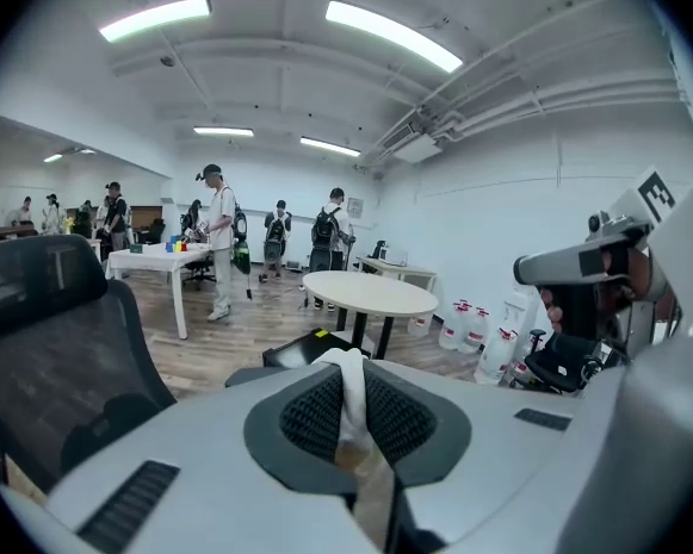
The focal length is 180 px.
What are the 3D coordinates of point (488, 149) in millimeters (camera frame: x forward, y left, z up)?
(2054, -2320, 2064)

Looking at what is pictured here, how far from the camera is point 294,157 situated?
4.673 metres

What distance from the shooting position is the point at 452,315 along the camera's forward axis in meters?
2.144

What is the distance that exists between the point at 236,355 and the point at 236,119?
512.3cm

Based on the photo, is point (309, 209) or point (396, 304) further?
point (309, 209)

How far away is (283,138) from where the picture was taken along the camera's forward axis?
4.071 m

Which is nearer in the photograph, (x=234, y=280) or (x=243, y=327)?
(x=243, y=327)

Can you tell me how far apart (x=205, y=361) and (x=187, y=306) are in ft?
4.415

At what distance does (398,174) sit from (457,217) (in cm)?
280.3

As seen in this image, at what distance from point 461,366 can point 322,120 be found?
5286 mm

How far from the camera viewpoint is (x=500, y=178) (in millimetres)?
1944

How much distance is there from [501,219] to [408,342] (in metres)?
2.167

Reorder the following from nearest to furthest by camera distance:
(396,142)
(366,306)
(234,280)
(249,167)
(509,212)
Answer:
(366,306)
(509,212)
(396,142)
(234,280)
(249,167)

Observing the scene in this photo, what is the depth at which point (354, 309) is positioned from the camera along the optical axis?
38.55 inches

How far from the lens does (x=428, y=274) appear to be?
3084 mm

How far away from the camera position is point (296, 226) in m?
5.405

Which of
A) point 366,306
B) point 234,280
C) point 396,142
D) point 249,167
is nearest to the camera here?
point 366,306

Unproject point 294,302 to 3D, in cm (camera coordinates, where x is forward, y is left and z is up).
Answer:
(311.6, 93.2, -45.0)

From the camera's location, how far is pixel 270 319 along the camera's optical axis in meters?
2.352

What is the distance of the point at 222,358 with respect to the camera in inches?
57.01

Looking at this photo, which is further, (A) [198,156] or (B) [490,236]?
(A) [198,156]

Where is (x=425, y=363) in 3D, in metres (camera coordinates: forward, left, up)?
(1.785, -0.861, -0.969)

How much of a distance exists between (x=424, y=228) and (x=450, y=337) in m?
2.433
